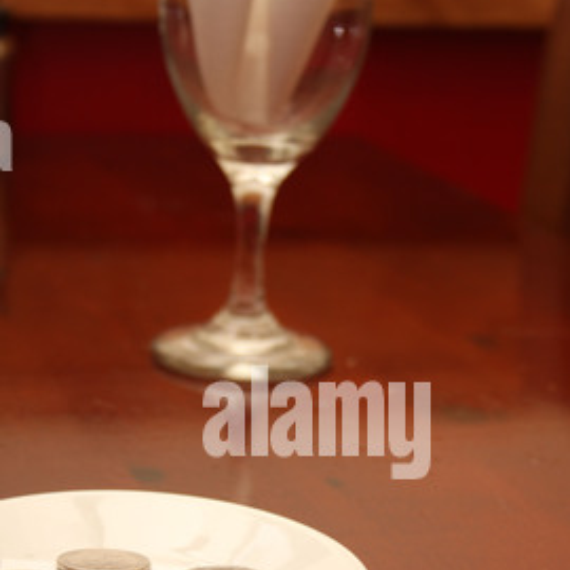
| the glass stem len | 5.1 cm. |
| object width the glass stem | 1.1 cm. |
| length (the glass foot base) | 6.8 cm. |
